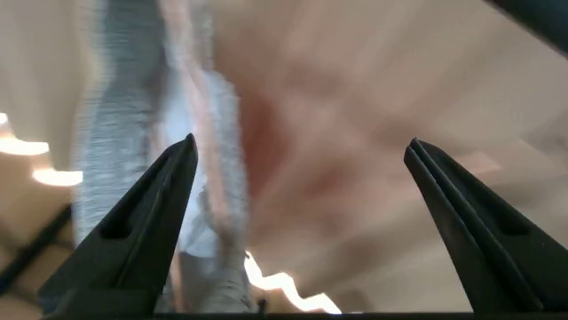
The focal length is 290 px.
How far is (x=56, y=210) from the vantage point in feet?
2.706

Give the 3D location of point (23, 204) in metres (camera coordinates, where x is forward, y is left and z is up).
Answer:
(0.798, 0.729, -0.124)

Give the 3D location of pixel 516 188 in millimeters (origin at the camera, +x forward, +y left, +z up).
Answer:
(407, -333, -40)

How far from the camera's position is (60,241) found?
0.804m

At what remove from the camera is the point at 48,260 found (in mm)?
776

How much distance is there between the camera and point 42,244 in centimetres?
78.3

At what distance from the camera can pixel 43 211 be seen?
815mm

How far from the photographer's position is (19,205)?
78.9cm

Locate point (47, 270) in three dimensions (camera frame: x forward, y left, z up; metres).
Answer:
(0.768, 0.637, -0.300)

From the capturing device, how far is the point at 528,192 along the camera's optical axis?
0.409m

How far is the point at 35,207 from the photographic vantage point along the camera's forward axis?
81.3 centimetres

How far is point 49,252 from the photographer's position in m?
0.783
